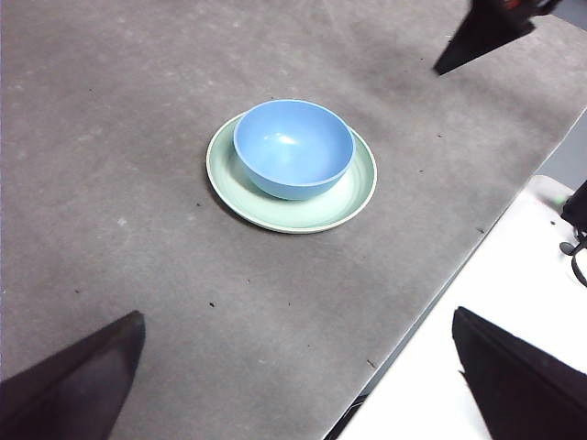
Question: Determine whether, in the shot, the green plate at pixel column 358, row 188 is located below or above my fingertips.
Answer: above

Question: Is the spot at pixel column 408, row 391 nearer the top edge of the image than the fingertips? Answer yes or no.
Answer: no

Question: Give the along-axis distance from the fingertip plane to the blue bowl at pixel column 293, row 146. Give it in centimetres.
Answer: approx. 41.8 cm

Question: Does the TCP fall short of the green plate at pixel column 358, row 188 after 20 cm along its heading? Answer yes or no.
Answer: yes

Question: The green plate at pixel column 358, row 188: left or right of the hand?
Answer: right

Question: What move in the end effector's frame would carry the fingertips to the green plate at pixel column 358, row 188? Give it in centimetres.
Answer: 6.8 cm to the right, 6.7 cm down and 37.6 cm forward

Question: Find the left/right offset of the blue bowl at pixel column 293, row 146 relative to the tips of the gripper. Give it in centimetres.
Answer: 0.9 cm to the left

